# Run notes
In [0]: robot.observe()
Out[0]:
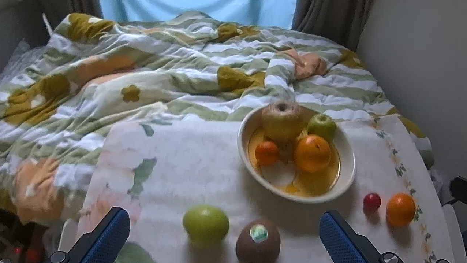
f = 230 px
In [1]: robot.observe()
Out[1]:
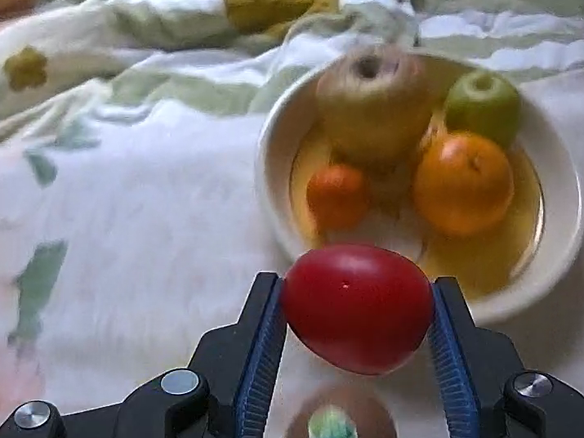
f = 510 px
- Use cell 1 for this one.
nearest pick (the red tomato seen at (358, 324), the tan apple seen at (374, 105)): red tomato
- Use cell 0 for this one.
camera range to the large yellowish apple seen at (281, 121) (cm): 33.0
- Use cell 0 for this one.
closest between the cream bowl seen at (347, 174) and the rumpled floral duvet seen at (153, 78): cream bowl
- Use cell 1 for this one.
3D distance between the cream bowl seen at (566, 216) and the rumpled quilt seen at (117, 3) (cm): 64.1
